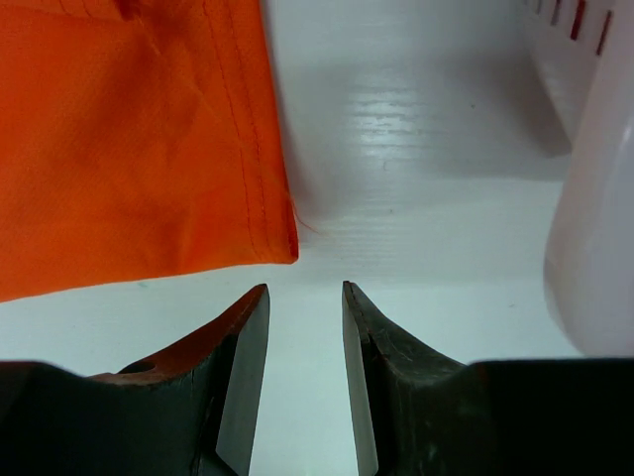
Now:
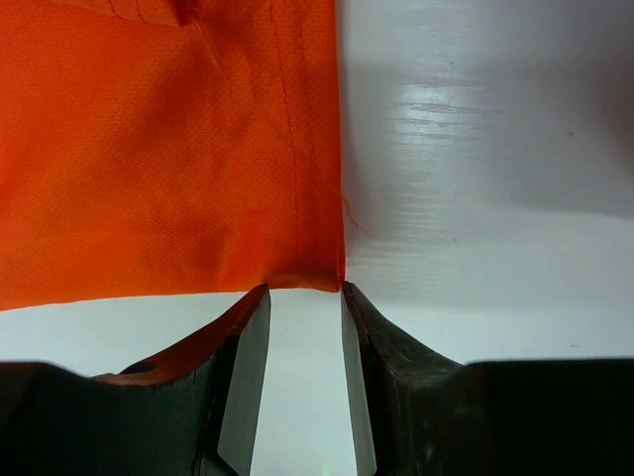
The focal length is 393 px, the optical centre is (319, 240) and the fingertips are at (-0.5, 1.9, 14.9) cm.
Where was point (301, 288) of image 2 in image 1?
[258, 264]
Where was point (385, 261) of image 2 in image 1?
[332, 235]
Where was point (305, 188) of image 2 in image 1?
[251, 168]
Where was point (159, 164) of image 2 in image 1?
[116, 151]
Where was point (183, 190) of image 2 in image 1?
[141, 177]
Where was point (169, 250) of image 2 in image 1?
[132, 235]
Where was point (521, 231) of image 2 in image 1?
[447, 199]
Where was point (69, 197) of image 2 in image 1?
[31, 187]
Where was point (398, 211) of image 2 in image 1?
[338, 186]
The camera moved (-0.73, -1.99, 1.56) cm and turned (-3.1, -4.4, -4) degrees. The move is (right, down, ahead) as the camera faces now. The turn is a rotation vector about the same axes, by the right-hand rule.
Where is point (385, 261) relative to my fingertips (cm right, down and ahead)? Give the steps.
In image 1: (332, 235)
Lens distortion: small
Without the rotation = (332, 235) rotated by (3.1, 4.4, 4) degrees = (363, 216)
Shift in y = 216 − 261 = -45 px
Pixels from centre = 216 − 240 = -24 px
Depth = (focal length × move down − pixels from centre × move ahead) / shift = (393 × (-1.99) − (-24) × 1.56) / (-45) = (-782.07 − (-37.44)) / (-45) = -744.63 / (-45) = 16.5 cm
Right of the camera = (x − centre x) × depth / focal length = (385 − 319) × 16.5 / 393 = 2.8 cm
Down from the camera = (y − centre y) × depth / focal length = (261 − 240) × 16.5 / 393 = 0.9 cm
Offset = (right, down, depth) − fingertips = (2.8, 0.9, 16.5) − (-0.5, 1.9, 14.9) = (3.3, -1.0, 1.6) cm
Would the fingertips close on that exact spot? no
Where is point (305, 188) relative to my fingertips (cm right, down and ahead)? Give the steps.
In image 1: (251, 168)
Lens distortion: small
Without the rotation = (251, 168) rotated by (3.1, 4.4, 4) degrees = (287, 143)
Shift in y = 143 − 188 = -45 px
Pixels from centre = 143 − 240 = -97 px
Depth = (focal length × move down − pixels from centre × move ahead) / shift = (393 × (-1.99) − (-97) × 1.56) / (-45) = (-782.07 − (-151.32)) / (-45) = -630.75 / (-45) = 14.0 cm
Right of the camera = (x − centre x) × depth / focal length = (305 − 319) × 14.0 / 393 = -0.5 cm
Down from the camera = (y − centre y) × depth / focal length = (188 − 240) × 14.0 / 393 = -1.9 cm
Offset = (right, down, depth) − fingertips = (-0.5, -1.9, 14.0) − (-0.5, 1.9, 14.9) = (0.0, -3.8, -0.9) cm
Would the fingertips close on that exact spot? no
